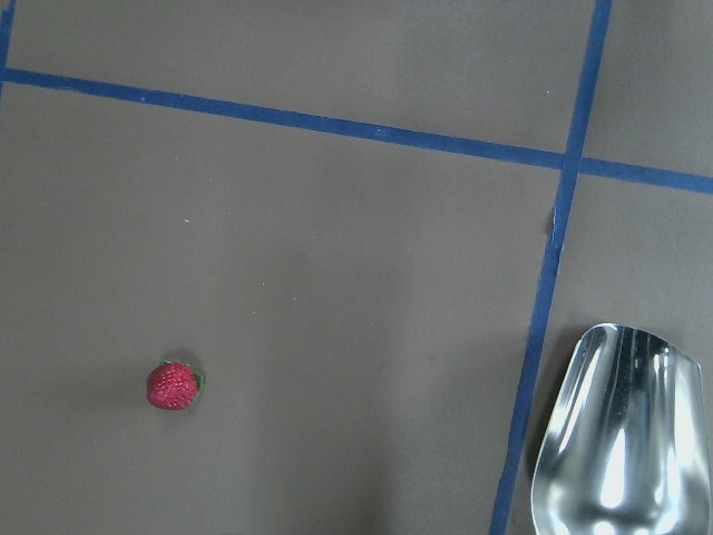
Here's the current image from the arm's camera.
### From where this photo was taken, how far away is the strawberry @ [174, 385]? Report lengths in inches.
approximately 12.8 inches

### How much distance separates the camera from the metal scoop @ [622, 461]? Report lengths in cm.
approximately 30.2 centimetres

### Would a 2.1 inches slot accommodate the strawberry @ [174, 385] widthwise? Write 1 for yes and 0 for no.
1

